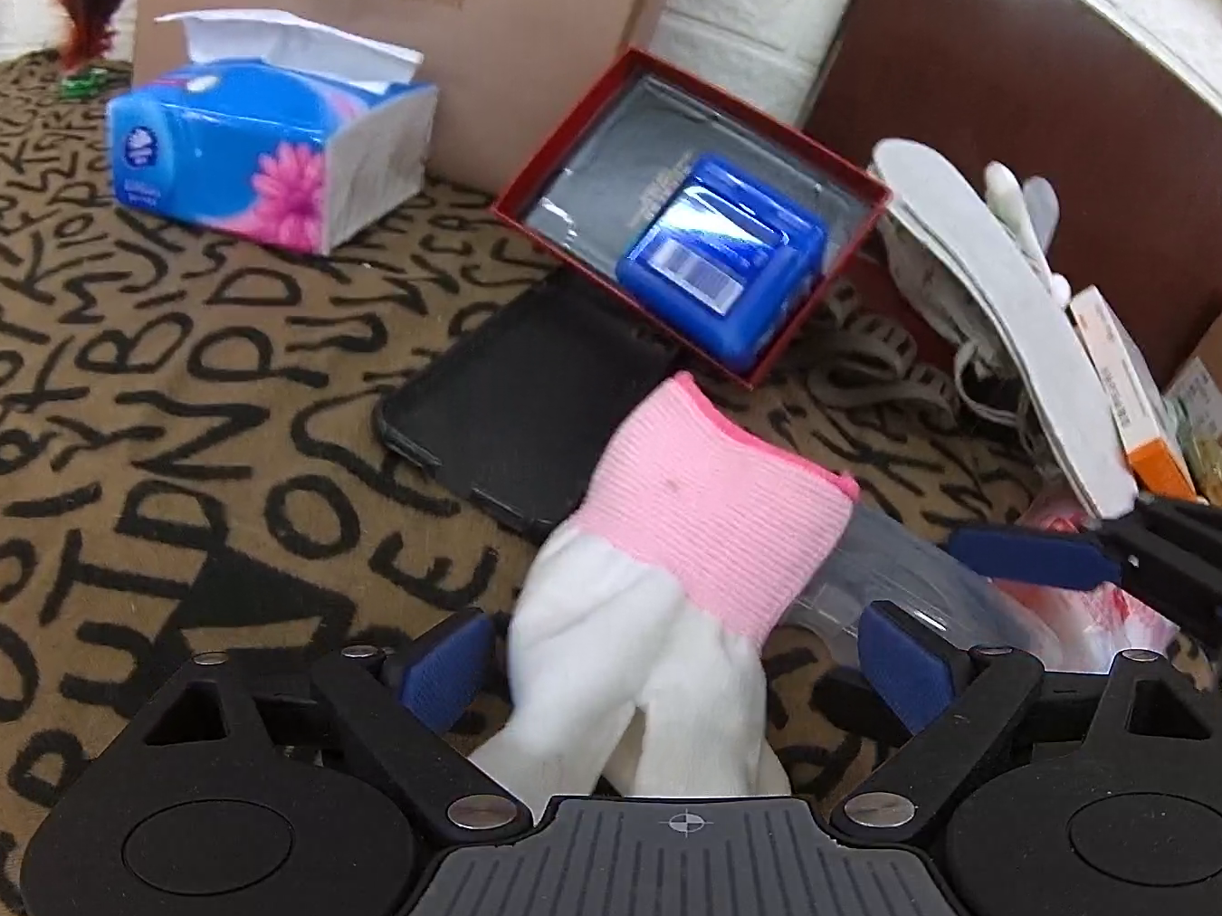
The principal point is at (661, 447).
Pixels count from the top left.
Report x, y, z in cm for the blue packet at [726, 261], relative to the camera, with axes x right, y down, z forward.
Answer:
[1.5, -6.3, 21.6]
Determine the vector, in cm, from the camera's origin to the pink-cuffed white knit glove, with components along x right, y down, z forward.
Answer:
[-0.7, 3.3, 14.7]
